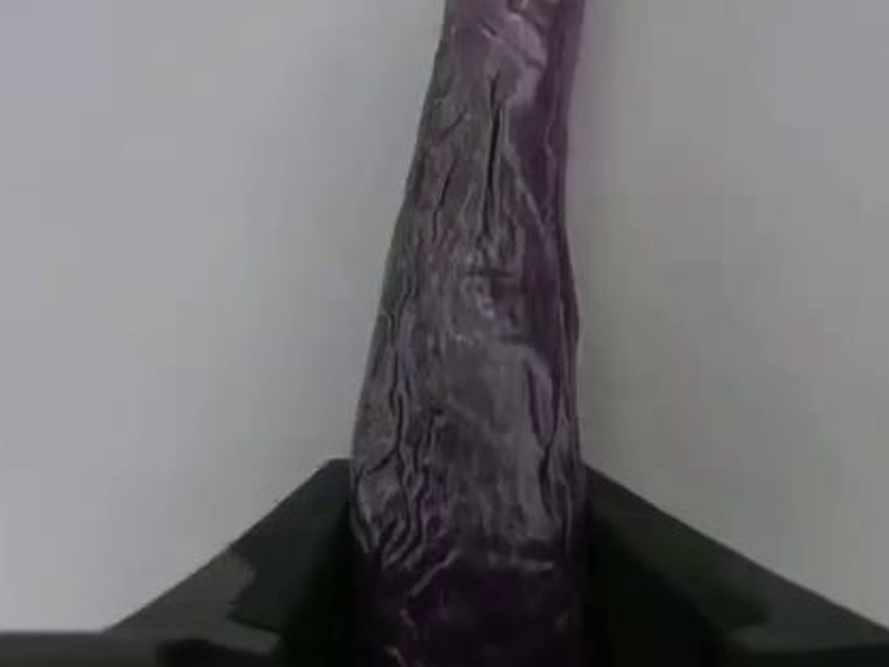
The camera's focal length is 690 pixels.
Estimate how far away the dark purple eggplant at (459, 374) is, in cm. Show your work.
True size ≈ 2.6 cm
Endpoints: (366, 375), (576, 373)
Size in the image = √((576 - 366)² + (375 - 373)²) = 210 px
Distance from the camera = focal length · true size / size in the image = 690 · 2.6 / 210 = 8.5 cm
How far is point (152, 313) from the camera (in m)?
0.12
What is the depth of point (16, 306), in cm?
12.6
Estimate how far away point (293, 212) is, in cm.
11.9
